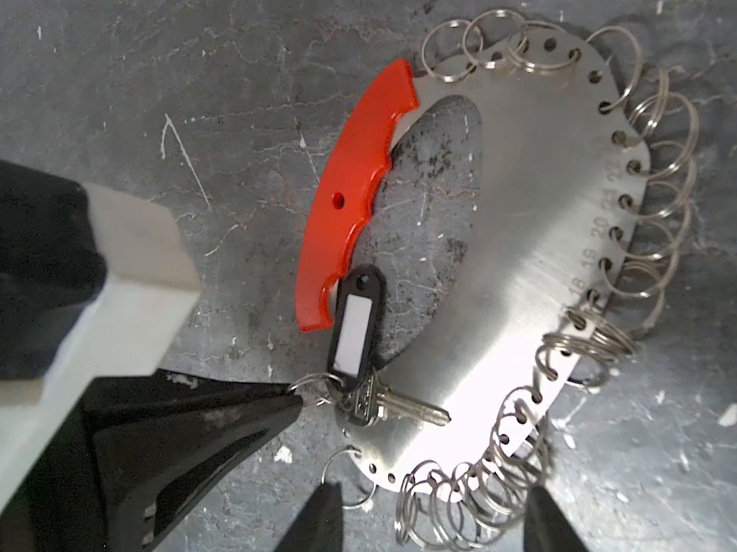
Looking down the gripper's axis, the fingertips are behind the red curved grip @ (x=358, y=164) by 12 cm.
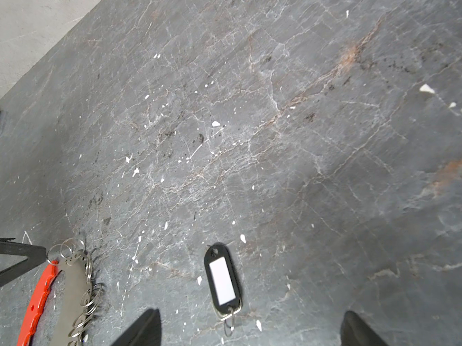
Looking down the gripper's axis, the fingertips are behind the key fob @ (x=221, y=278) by 7 cm.
